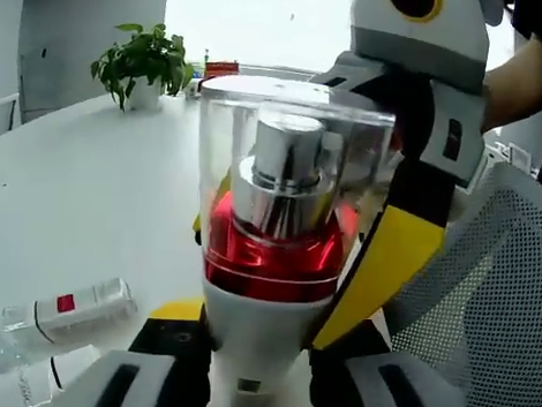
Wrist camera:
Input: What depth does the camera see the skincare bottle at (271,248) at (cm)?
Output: 6.3 cm
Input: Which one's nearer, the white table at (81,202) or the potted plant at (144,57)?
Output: The white table
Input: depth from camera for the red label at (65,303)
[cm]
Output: 11.6 cm
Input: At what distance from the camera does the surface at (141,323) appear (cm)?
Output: 15.3 cm
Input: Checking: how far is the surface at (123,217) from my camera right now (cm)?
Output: 25.3 cm
